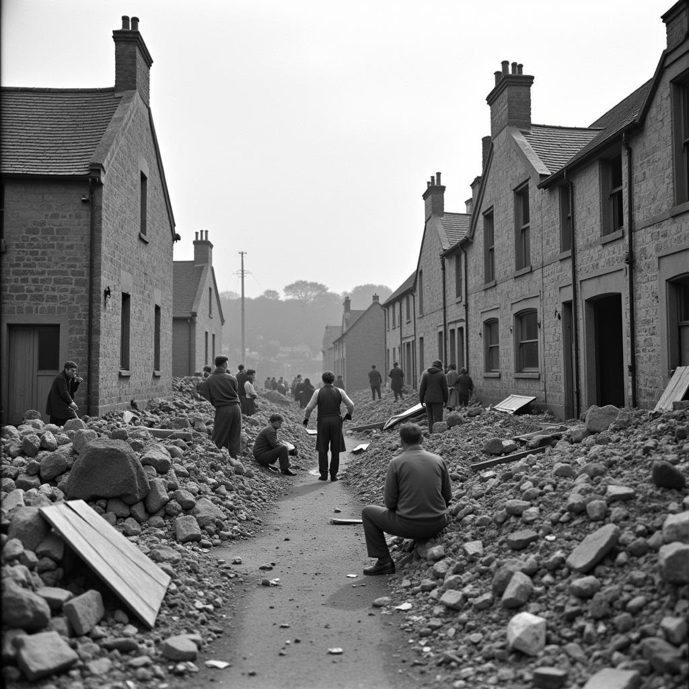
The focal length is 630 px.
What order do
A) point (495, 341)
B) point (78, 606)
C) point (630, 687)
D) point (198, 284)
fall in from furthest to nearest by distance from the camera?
point (198, 284) → point (495, 341) → point (78, 606) → point (630, 687)

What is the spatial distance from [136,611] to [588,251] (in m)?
11.0

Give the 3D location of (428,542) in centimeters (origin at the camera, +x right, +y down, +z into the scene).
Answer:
(89, 208, 657)

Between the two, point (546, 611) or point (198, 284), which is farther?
point (198, 284)

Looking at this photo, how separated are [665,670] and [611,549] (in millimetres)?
1338

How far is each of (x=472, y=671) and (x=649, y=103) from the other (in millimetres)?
9673

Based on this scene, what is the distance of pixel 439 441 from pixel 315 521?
15.1ft

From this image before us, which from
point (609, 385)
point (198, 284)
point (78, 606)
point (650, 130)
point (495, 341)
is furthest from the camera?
point (198, 284)

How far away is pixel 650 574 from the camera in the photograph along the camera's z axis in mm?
4344

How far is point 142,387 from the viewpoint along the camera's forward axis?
1581 centimetres

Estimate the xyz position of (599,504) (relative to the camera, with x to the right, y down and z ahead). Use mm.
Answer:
(2198, 1375, 5398)

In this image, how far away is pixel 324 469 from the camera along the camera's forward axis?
12.3 metres

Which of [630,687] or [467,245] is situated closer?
[630,687]

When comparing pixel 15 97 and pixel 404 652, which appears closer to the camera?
pixel 404 652

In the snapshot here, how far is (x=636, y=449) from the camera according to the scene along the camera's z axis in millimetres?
6738

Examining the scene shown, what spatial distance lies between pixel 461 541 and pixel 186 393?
1476cm

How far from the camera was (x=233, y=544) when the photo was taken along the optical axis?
776cm

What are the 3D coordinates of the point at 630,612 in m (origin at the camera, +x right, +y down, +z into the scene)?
(1.90, 1.78, 4.17)

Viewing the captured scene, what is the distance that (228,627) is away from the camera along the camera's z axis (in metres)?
5.23

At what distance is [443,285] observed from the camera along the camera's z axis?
77.7ft

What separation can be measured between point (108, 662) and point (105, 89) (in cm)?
1527

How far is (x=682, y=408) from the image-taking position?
26.6 feet

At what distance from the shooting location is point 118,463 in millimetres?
7281
